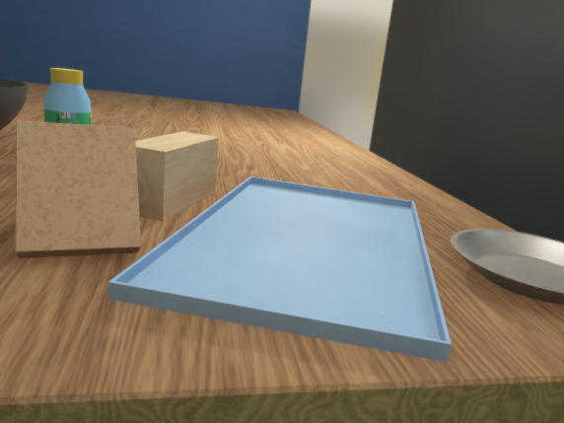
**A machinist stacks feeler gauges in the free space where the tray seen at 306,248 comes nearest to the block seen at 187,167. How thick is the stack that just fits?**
roughly 22 millimeters

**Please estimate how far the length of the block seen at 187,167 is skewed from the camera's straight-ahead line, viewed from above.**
roughly 14°

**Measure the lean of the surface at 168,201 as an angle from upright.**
roughly 0°

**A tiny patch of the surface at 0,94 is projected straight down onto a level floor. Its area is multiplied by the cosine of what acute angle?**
roughly 83°

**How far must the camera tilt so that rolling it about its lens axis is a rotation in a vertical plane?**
roughly 17°

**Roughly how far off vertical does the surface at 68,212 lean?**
roughly 33°

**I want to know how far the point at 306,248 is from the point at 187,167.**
roughly 136 millimeters

